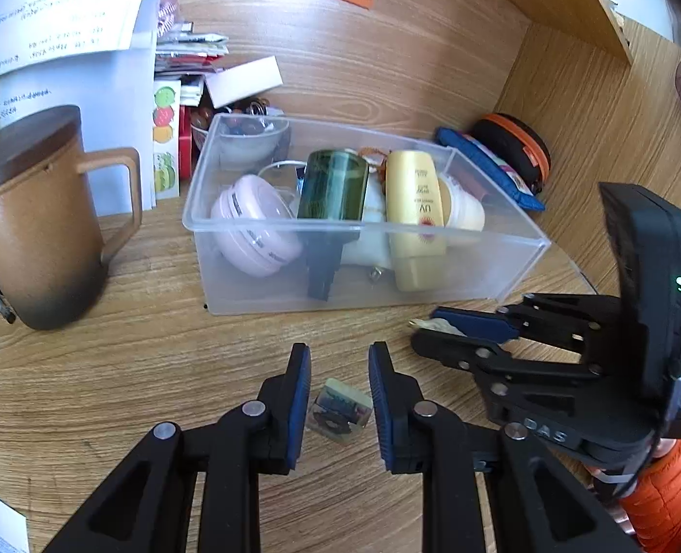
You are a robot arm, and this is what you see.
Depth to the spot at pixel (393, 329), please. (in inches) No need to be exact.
8in
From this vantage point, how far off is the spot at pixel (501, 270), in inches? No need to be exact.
8in
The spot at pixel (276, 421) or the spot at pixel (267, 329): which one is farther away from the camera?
the spot at pixel (267, 329)
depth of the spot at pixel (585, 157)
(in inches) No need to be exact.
13in
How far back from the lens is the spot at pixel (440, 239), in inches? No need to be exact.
6in
